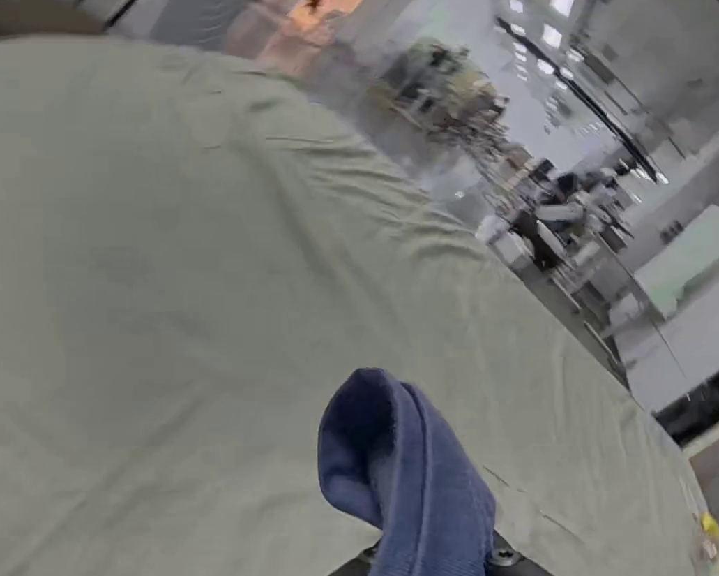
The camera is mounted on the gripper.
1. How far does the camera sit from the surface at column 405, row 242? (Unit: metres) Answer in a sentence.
From the lens, the surface at column 405, row 242 is about 0.723 metres away.
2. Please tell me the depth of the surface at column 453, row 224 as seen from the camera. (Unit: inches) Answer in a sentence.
Relative to the camera, the surface at column 453, row 224 sits at a depth of 41.1 inches.
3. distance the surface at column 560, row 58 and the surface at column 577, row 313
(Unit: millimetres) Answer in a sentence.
The surface at column 560, row 58 and the surface at column 577, row 313 sit about 5355 millimetres from each other.
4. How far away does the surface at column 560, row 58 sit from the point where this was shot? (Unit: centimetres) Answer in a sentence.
The surface at column 560, row 58 lies at roughly 605.6 centimetres from the camera.
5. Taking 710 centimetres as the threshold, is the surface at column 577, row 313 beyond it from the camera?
no
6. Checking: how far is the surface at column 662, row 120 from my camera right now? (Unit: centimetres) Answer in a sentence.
Seen from the camera, the surface at column 662, row 120 lies at a depth of 579.4 centimetres.
